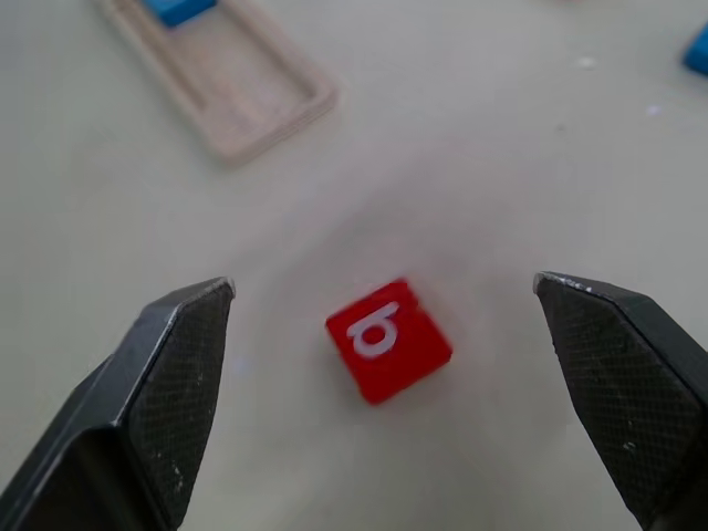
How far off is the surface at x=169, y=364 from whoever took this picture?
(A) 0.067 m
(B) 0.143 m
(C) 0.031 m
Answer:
(A) 0.067 m
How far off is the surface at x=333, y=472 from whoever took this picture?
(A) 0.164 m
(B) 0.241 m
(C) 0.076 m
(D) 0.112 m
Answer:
(D) 0.112 m
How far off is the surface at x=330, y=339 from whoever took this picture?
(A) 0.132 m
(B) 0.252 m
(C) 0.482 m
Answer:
(A) 0.132 m
